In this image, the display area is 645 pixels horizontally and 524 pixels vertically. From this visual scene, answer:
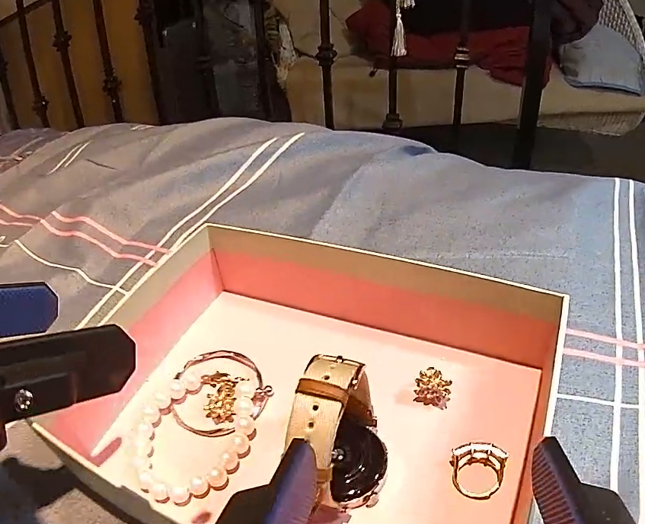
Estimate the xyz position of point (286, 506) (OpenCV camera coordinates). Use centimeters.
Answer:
(-1.0, 5.1, 9.1)

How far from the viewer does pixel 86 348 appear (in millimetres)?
109

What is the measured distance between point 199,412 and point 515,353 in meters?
0.158

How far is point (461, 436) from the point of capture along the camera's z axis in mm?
187

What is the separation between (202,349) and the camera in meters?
0.250

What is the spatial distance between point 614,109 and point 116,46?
1.209 meters

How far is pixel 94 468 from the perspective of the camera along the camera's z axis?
0.139 meters

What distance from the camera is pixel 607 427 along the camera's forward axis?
17.5cm

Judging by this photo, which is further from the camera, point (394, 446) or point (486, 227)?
point (486, 227)

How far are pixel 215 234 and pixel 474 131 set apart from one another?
1.224 m

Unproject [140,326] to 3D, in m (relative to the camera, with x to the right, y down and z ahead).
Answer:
(-0.095, 0.030, 0.228)

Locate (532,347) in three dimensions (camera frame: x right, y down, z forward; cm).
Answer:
(10.0, 4.0, 20.5)

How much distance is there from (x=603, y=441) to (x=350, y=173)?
275 mm

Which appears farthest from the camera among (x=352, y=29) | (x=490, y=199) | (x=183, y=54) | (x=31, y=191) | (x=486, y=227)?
(x=352, y=29)

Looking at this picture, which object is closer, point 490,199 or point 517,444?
point 517,444

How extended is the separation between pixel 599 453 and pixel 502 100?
3.723ft

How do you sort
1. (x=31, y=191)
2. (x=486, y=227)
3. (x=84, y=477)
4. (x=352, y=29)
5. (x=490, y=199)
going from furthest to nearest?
(x=352, y=29) → (x=31, y=191) → (x=490, y=199) → (x=486, y=227) → (x=84, y=477)

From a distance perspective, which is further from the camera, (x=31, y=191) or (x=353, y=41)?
(x=353, y=41)

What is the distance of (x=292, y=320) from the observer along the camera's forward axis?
0.259m

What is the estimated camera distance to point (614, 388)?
0.192 metres

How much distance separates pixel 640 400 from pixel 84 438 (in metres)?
0.273

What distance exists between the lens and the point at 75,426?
0.190 metres

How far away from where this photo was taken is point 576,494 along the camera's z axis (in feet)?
0.246
